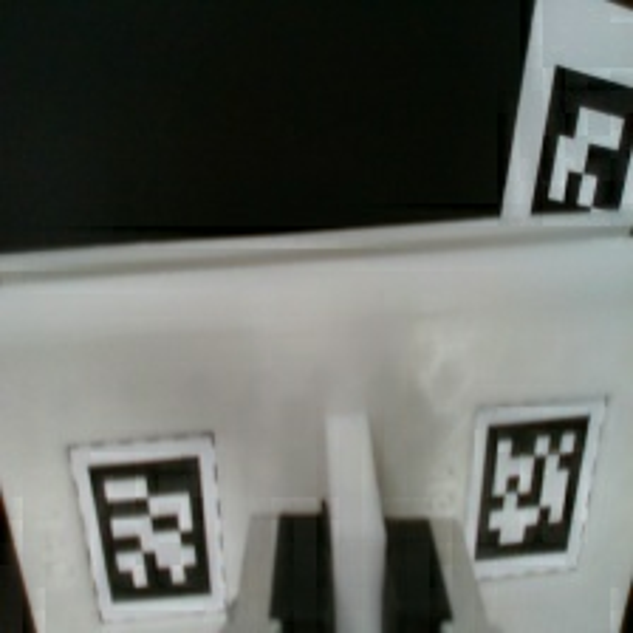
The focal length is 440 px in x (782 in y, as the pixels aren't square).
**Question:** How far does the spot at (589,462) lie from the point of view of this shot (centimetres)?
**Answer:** 11.9

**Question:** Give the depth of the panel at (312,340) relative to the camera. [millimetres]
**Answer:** 106

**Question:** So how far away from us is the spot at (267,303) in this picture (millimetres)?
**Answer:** 103

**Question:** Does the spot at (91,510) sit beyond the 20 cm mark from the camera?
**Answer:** No

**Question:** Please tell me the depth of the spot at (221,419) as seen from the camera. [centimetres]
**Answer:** 10.9

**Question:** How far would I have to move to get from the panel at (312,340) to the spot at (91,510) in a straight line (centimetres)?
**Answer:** 6.2

